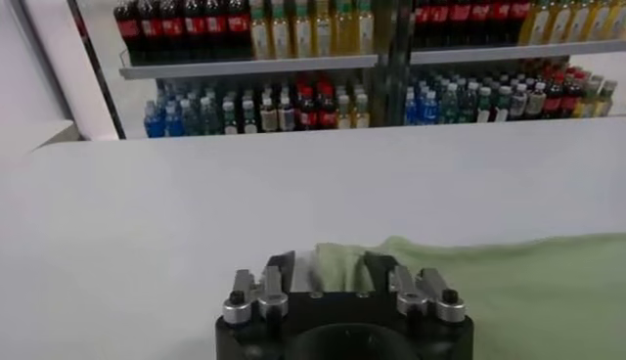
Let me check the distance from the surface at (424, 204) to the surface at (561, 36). 131.6 cm
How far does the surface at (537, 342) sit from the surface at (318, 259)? 13.9 cm
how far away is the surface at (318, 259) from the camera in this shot 23.8 cm
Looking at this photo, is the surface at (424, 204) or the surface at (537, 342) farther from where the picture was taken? the surface at (424, 204)
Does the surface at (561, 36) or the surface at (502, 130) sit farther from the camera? the surface at (561, 36)
